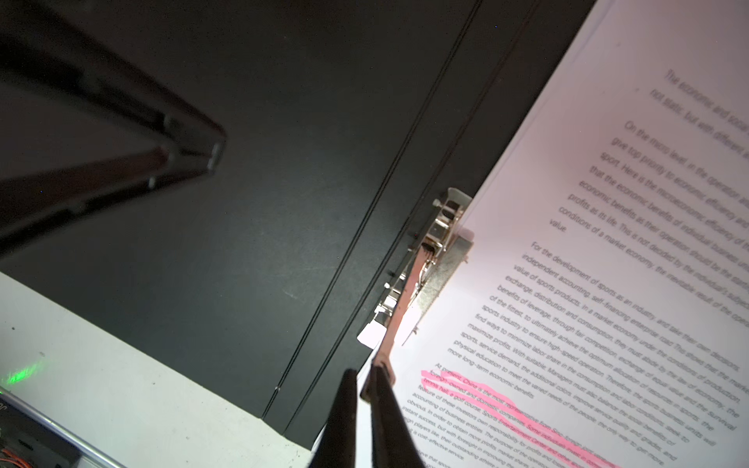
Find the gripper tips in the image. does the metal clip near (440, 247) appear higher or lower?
higher
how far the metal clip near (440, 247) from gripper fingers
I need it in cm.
~7.5 cm
